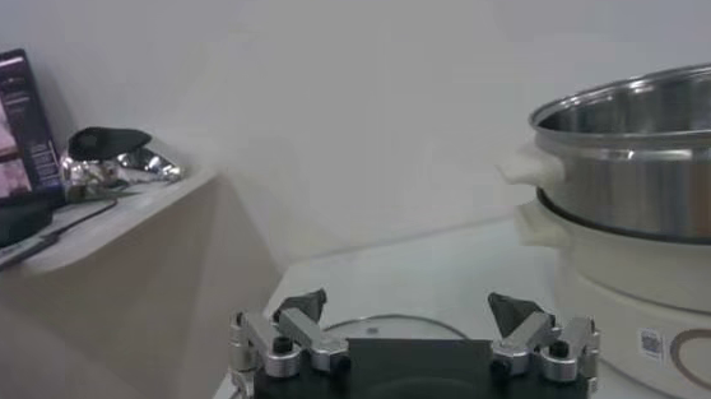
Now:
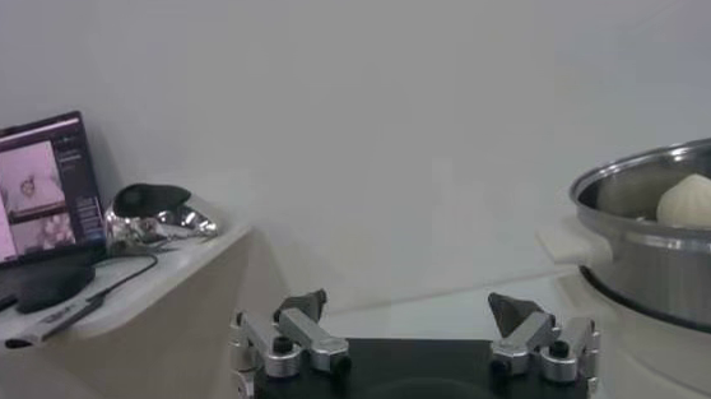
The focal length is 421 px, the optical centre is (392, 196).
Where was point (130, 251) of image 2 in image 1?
[90, 197]
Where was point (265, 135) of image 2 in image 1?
[228, 76]
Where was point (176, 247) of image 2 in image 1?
[138, 191]
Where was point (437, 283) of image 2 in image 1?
[406, 226]
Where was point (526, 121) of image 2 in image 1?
[494, 61]
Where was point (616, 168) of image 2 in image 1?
[576, 100]
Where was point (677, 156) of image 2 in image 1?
[635, 88]
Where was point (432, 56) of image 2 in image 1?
out of view
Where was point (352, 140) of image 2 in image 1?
[318, 81]
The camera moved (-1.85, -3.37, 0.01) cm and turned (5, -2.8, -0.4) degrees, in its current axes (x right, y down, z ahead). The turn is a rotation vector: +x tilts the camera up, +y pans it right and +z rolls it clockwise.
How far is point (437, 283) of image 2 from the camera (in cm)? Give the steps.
In image 1: (406, 226)
Lens distortion: small
With the camera's turn undone = (406, 226) rotated by (-5, 2.8, 0.4) degrees = (427, 264)
Disparity in y = 264 - 283 = -19 px
Pixels from centre = 264 - 196 = 68 px
Depth = (focal length × move down - pixels from centre × move ahead) / disparity = (421 × (-3.37) - 68 × 0.01) / (-19) = (-1418.77 - 0.68) / (-19) = -1419.45 / (-19) = 74.7 cm
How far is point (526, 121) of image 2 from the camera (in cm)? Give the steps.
In image 1: (494, 61)
Lens distortion: small
With the camera's turn undone = (494, 61) rotated by (-5, 2.8, 0.4) degrees = (514, 100)
Disparity in y = 100 - 121 = -21 px
Pixels from centre = 100 - 196 = -96 px
Depth = (focal length × move down - pixels from centre × move ahead) / disparity = (421 × (-3.37) - (-96) × 0.01) / (-21) = (-1418.77 - (-0.96)) / (-21) = -1417.81 / (-21) = 67.5 cm
